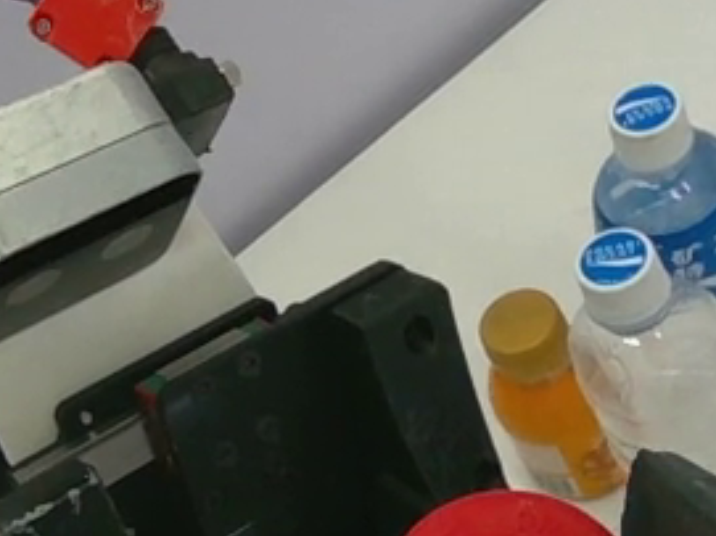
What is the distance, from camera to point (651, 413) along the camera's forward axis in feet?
1.507

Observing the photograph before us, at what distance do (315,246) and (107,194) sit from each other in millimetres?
640

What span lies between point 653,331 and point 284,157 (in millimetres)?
470

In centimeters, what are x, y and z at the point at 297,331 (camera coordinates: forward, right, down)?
(22.4, -1.2, 1.3)

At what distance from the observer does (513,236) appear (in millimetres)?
747

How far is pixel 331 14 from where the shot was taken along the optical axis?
826mm

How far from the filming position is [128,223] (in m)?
0.189

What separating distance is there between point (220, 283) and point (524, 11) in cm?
74.0

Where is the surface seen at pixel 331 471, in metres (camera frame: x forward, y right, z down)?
(0.235, -0.006, 0.042)

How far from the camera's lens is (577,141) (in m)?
0.782

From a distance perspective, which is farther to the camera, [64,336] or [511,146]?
[511,146]

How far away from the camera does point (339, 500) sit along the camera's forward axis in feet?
0.778

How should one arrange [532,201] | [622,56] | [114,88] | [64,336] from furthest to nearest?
[622,56], [532,201], [64,336], [114,88]

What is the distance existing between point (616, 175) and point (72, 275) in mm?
341

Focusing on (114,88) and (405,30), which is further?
(405,30)

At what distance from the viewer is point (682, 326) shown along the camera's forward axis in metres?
0.441

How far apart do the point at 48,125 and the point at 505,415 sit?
417mm

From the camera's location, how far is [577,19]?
0.866 meters

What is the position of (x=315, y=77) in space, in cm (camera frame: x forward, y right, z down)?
(84.2, -3.1, -13.7)

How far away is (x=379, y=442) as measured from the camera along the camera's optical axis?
229 millimetres

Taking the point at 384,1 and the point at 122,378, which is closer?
the point at 122,378

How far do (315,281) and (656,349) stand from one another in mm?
384

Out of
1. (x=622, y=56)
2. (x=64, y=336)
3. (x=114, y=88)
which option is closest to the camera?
(x=114, y=88)
